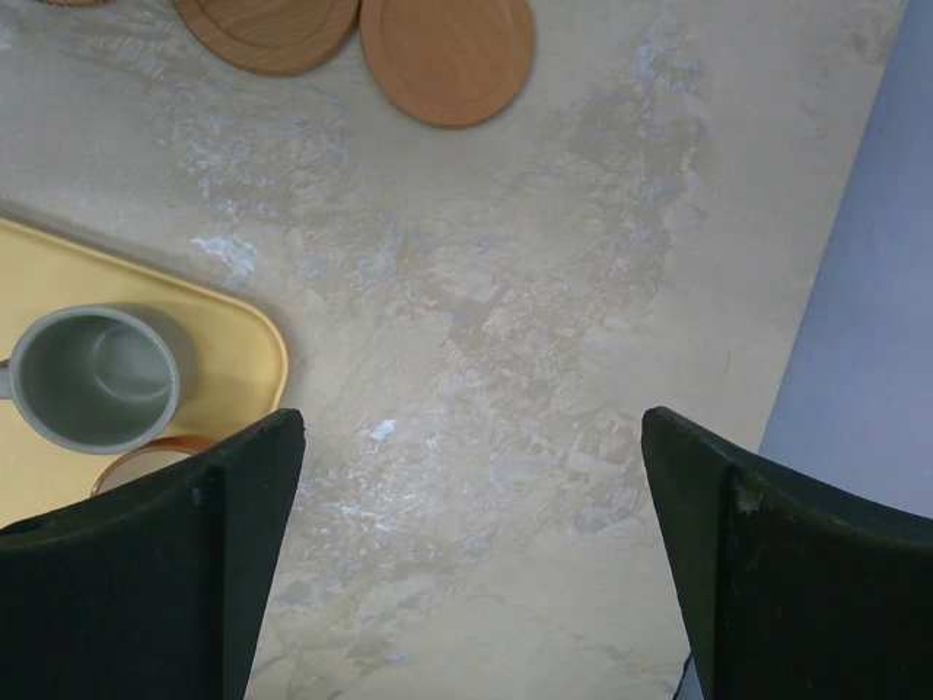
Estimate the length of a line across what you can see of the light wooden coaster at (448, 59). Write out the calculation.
True size ≈ 8.5 cm
Edge pixels: (368, 63), (531, 63)
Apparent size = 531 - 368 = 163 px
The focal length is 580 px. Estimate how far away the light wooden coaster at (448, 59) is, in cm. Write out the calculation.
Depth = focal length × true size / apparent size = 580 × 8.5 / 163 = 30.2 cm
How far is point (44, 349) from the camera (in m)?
0.248
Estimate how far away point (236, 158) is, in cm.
28.9
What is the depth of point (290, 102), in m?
0.289
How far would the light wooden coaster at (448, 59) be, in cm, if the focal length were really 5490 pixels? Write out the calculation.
Depth = focal length × true size / apparent size = 5490 × 8.5 / 163 = 286.3 cm
